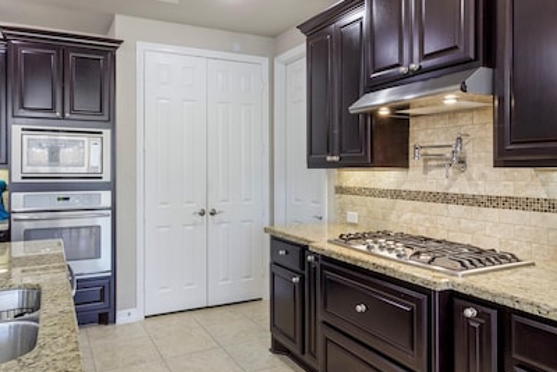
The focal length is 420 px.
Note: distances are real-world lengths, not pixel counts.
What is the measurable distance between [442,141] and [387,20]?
81 cm

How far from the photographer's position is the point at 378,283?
208 cm

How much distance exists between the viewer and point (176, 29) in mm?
3884

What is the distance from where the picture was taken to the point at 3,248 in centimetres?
217

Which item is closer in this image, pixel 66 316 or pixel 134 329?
pixel 66 316

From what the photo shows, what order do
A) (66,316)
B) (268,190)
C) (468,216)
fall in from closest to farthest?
(66,316), (468,216), (268,190)

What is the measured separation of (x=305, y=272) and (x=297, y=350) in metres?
0.56

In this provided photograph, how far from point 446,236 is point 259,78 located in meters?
2.51

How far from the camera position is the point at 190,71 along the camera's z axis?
3965mm

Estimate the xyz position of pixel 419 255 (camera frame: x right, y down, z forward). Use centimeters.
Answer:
(66, 33, 207)

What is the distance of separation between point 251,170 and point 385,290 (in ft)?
8.15

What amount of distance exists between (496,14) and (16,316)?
7.46 feet

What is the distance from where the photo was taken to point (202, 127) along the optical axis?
4.04m

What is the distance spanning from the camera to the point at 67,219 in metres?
3.41

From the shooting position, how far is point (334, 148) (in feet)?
9.76

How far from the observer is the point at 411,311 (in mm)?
1914

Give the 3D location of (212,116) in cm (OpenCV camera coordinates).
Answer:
(-66, -69, 409)

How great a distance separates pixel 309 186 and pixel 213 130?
1.08m

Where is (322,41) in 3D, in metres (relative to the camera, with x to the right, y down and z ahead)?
(0.31, -1.05, 3.07)

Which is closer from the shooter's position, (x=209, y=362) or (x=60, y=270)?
(x=60, y=270)

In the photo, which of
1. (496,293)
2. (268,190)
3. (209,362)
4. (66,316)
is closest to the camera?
(66,316)

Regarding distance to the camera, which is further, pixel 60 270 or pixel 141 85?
pixel 141 85

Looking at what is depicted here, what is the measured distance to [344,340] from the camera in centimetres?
234
